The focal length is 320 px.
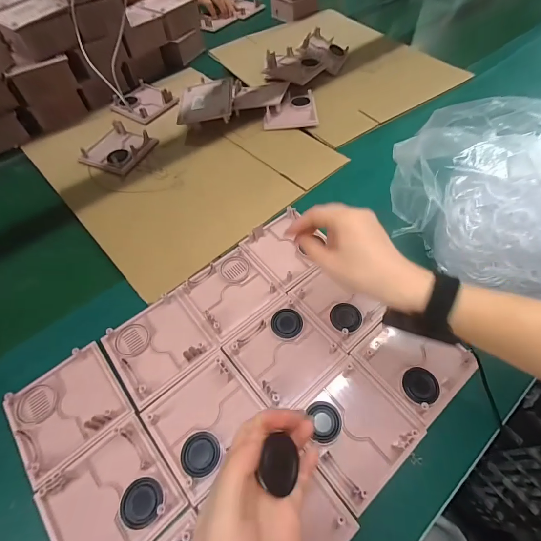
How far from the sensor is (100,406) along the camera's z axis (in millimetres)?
374

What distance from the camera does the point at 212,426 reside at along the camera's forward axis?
0.35 meters

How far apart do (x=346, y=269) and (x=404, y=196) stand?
0.477 feet

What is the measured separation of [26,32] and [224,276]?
0.58 meters

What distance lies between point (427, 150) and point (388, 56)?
0.55 metres

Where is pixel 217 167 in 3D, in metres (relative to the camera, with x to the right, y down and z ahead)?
(-0.096, -0.187, 0.581)

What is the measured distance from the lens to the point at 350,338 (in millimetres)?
396

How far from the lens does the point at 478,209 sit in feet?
1.16

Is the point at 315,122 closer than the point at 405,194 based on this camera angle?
No

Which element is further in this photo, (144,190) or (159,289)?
(144,190)

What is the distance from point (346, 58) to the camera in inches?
29.75

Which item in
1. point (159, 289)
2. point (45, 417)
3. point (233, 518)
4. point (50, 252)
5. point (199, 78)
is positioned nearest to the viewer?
point (233, 518)

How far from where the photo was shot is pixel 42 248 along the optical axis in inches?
22.01

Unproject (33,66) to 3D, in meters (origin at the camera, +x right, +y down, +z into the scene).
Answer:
(-0.436, -0.377, 0.596)

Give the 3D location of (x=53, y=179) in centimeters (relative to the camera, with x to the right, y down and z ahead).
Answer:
(-47.7, -20.2, 71.9)

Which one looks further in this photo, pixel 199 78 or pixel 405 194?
pixel 199 78

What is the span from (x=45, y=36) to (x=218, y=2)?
0.55m

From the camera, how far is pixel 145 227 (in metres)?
0.48

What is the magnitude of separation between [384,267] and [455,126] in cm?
23.7

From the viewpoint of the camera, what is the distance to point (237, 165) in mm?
580

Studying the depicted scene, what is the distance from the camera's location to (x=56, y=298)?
0.59 meters

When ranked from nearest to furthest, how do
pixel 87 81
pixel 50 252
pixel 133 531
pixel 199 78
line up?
pixel 133 531, pixel 50 252, pixel 87 81, pixel 199 78

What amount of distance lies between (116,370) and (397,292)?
32.8 centimetres
